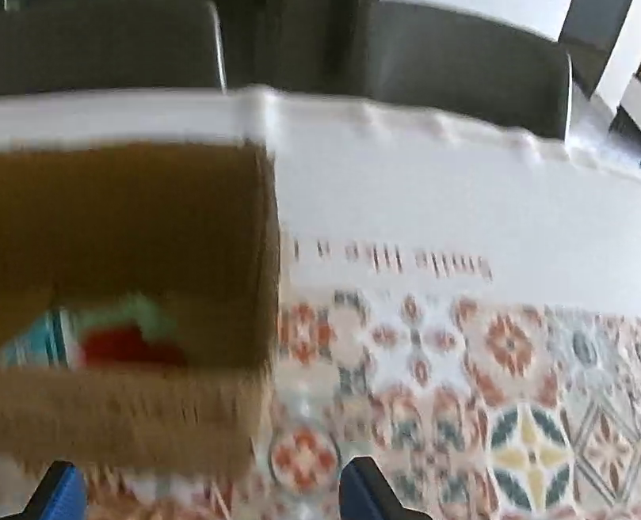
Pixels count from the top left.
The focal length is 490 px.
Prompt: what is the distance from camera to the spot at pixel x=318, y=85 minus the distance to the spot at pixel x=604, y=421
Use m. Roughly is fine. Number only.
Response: 1.30

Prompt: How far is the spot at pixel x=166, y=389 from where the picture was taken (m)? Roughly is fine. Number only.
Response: 0.17

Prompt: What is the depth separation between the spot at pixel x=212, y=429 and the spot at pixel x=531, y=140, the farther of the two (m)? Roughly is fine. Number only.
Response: 0.42

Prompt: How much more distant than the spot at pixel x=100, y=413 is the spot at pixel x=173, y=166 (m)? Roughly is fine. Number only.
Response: 0.08

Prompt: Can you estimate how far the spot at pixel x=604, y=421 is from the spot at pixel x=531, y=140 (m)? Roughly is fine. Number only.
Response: 0.39

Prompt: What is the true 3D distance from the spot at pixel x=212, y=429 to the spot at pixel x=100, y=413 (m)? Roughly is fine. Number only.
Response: 0.05

